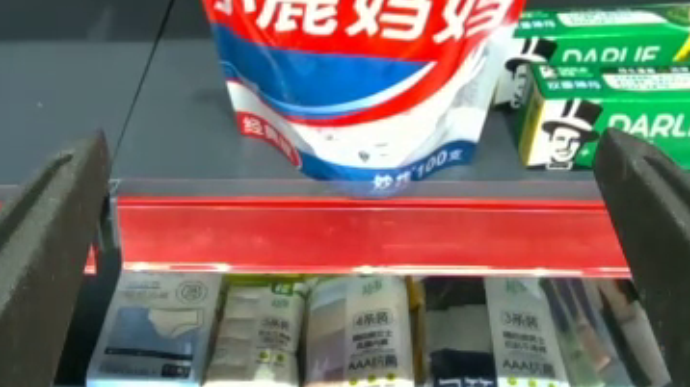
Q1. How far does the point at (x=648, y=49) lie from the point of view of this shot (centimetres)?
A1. About 34.4 centimetres.

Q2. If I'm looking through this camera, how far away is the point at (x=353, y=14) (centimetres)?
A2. About 25.6 centimetres.

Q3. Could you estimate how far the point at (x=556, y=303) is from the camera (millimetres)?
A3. About 738 millimetres.

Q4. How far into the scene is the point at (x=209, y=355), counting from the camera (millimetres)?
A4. About 694 millimetres.

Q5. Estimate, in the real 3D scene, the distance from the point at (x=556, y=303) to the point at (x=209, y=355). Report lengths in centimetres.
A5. About 38.9 centimetres.

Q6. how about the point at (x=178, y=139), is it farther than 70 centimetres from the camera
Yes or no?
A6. No.

